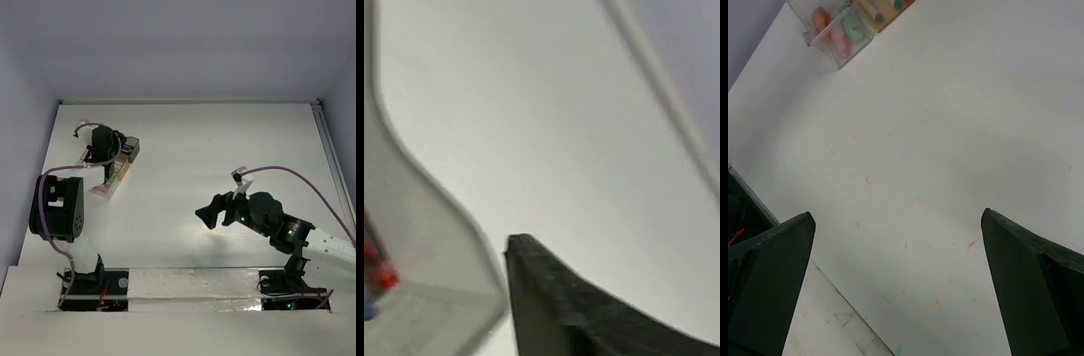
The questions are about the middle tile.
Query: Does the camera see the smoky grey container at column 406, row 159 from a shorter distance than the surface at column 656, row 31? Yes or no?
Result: Yes.
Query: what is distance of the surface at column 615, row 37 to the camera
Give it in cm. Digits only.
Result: 40.5
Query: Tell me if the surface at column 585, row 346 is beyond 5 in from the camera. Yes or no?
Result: No.
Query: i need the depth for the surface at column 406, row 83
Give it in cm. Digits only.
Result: 25.6
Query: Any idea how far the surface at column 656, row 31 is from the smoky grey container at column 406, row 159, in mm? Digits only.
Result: 306
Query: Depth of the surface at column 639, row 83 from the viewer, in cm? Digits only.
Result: 42.8
